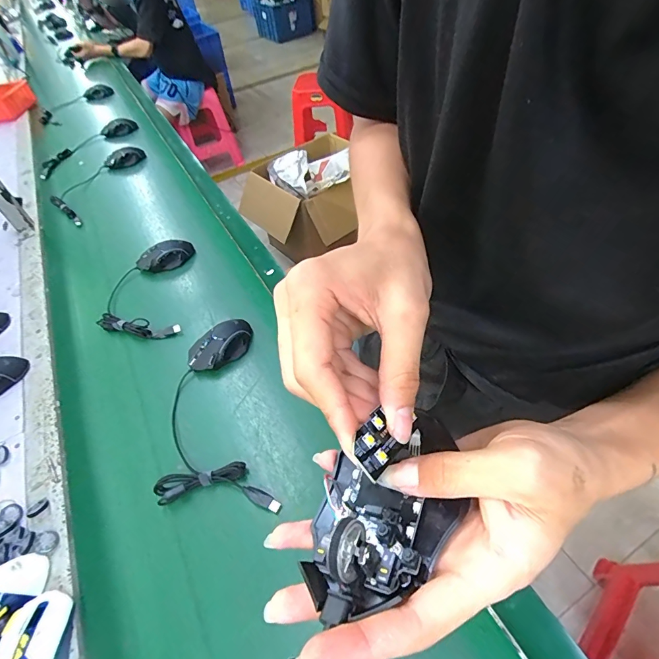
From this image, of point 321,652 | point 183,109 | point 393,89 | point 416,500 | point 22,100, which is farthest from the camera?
point 183,109

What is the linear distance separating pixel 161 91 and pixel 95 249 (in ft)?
5.502

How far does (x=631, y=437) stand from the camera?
0.689 feet

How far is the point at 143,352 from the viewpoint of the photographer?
0.689 metres

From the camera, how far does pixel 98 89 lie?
1.607 metres

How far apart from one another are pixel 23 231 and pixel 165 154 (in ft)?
1.498

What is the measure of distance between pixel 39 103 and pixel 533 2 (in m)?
2.029

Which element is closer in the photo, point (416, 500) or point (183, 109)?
point (416, 500)

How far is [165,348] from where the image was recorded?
2.250 feet

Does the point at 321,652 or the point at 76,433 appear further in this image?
the point at 76,433

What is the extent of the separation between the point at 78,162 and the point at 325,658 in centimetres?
147.8

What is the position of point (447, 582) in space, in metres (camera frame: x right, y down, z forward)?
(0.048, 0.102, 0.156)

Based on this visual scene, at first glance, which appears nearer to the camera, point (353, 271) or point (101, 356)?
point (353, 271)

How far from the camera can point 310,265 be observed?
0.191 metres

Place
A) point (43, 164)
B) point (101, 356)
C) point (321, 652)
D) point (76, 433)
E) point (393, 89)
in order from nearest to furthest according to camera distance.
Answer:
point (321, 652), point (393, 89), point (76, 433), point (101, 356), point (43, 164)

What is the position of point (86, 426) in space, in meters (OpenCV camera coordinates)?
(-0.379, 0.151, 0.602)

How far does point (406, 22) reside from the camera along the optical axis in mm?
239

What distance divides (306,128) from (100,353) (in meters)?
2.017

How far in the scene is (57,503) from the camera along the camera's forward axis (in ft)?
1.718

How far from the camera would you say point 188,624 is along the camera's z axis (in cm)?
44.1

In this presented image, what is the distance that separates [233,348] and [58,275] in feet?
1.567

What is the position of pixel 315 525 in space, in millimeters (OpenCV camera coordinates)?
(-8, 104, 205)

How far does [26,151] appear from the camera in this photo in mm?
1323
